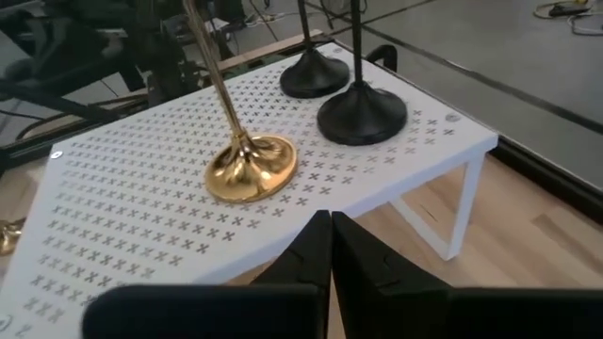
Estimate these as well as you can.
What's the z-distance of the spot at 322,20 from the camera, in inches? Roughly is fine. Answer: 130 inches
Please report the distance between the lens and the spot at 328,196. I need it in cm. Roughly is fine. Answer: 18 centimetres
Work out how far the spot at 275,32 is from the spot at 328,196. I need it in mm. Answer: 3494 millimetres
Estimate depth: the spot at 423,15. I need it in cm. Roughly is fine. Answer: 297 centimetres
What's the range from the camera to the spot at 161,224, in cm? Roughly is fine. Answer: 19 centimetres
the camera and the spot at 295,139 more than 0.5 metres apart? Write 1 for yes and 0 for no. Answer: 0
